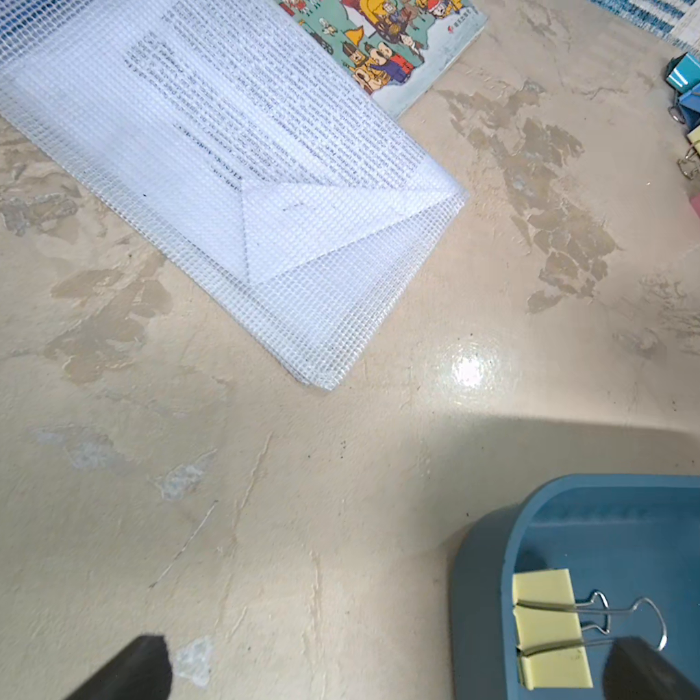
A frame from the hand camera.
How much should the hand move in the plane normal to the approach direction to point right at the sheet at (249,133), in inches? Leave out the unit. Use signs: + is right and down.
[-3.1, -3.8]
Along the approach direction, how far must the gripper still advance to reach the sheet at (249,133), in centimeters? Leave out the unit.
22.4
